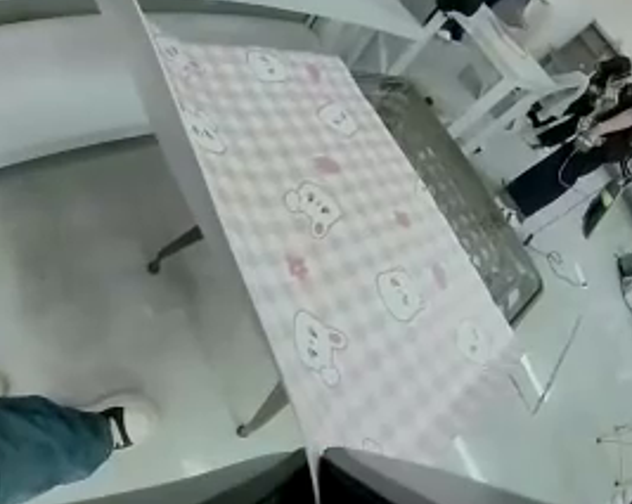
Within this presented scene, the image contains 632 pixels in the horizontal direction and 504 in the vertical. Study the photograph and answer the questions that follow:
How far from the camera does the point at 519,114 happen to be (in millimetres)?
1671

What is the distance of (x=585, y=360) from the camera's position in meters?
1.921

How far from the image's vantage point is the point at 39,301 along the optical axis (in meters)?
0.847

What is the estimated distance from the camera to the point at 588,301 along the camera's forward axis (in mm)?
2273

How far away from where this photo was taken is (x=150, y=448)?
2.647ft

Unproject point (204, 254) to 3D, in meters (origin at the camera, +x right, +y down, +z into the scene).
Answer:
(-0.368, 0.006, 1.164)

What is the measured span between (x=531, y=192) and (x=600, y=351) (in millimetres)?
1275

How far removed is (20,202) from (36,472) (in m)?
0.832

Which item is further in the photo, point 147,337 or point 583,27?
point 583,27

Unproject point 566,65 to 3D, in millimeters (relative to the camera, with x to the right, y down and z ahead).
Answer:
(2757, -2129, 3261)

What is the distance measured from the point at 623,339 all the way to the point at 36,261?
3774 millimetres

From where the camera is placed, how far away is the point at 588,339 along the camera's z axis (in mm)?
2046

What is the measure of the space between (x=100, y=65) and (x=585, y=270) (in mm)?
3332

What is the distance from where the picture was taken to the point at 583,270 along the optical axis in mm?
2447

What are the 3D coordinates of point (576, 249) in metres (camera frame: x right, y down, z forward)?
(2.137, -0.045, 2.551)

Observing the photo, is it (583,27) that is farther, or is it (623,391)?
(583,27)

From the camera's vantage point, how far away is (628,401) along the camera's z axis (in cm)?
203.0

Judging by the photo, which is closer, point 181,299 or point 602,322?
point 181,299

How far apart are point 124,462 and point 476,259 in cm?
95.3

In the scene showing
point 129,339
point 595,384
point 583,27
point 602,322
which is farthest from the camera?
point 583,27

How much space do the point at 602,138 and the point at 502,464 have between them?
1.682m

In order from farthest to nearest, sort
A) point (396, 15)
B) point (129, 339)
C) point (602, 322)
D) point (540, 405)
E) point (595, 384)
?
1. point (602, 322)
2. point (595, 384)
3. point (540, 405)
4. point (396, 15)
5. point (129, 339)

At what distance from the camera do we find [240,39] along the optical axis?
1.430 meters
